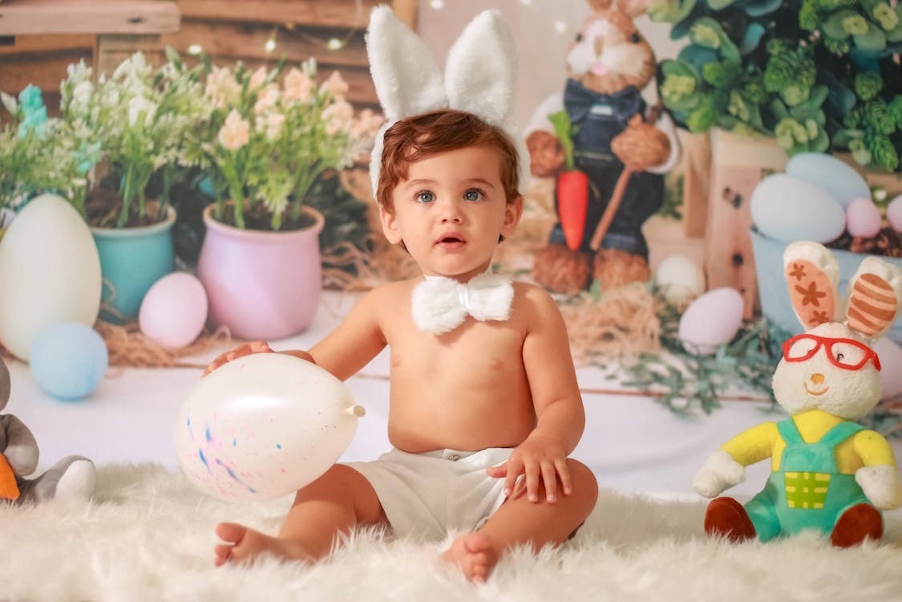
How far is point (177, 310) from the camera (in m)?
2.410
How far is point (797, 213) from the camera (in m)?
2.229
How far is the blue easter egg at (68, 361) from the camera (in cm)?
225.0
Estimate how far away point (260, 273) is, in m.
2.451
